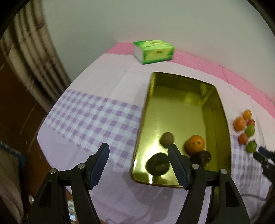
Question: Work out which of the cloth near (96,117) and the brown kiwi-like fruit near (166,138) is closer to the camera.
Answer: Should be the brown kiwi-like fruit.

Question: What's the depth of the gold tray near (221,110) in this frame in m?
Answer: Somewhere near 0.181 meters.

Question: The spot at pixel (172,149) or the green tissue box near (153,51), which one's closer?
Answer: The closer one is the spot at pixel (172,149).

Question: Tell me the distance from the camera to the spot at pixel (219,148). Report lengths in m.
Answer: 0.169 meters.

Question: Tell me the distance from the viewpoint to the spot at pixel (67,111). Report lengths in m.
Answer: It's about 0.242 meters away.

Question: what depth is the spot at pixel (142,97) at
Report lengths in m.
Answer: 0.257 meters or so.

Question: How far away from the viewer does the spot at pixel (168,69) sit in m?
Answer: That's 0.327 meters.

